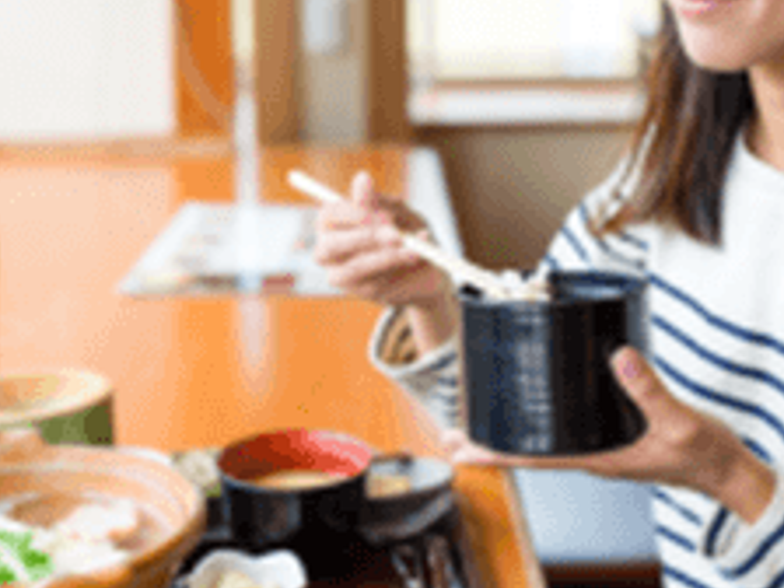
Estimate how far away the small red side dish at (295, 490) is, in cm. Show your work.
Edges: (216, 462), (371, 460)
True size ≈ 10.8 cm
Apparent size = √((371 − 216)² + (462 − 460)²) = 155 px
Focal length ≈ 1430 px
Distance from the camera = focal length × true size / apparent size = 1430 × 10.8 / 155 = 99.6 cm
